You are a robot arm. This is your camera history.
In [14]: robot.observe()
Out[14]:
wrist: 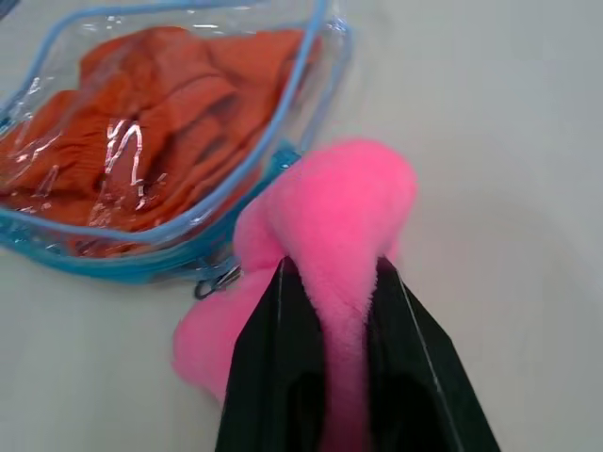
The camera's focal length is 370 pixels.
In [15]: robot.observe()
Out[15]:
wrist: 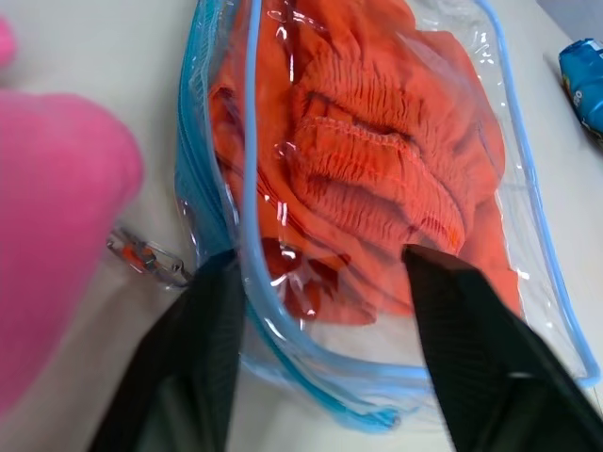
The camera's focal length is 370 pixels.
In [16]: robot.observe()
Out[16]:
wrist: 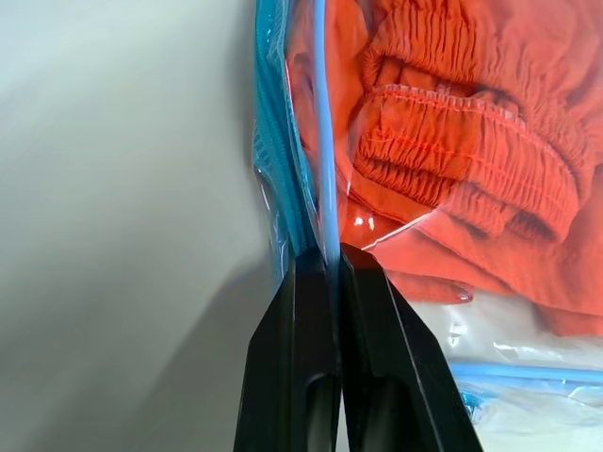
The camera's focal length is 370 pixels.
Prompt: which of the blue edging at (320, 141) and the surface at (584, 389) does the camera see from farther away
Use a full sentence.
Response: Measured from the camera, the farther of the blue edging at (320, 141) and the surface at (584, 389) is the surface at (584, 389).

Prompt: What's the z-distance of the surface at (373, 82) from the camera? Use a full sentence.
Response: In camera coordinates, the surface at (373, 82) has a depth of 10.9 cm.

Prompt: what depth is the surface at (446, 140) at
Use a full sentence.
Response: Along the camera's viewing axis, the surface at (446, 140) is 10.7 cm out.

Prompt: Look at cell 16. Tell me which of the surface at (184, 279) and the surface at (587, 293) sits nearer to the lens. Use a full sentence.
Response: Comparing how far the surface at (184, 279) and the surface at (587, 293) are from the camera, the nearer is the surface at (184, 279).

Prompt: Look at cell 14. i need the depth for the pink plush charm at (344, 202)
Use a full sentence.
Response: Along the camera's viewing axis, the pink plush charm at (344, 202) is 7.7 cm out.

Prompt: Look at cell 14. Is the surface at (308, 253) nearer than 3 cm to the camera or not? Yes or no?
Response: no

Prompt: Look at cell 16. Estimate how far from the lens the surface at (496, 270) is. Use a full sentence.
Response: The picture puts the surface at (496, 270) at a depth of 11.8 cm.

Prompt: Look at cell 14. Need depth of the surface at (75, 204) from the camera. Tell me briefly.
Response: The surface at (75, 204) is at a depth of 18.3 cm.

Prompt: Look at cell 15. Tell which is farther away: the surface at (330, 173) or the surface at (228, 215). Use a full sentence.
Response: Between the surface at (330, 173) and the surface at (228, 215), the object deeper in the scene is the surface at (330, 173).

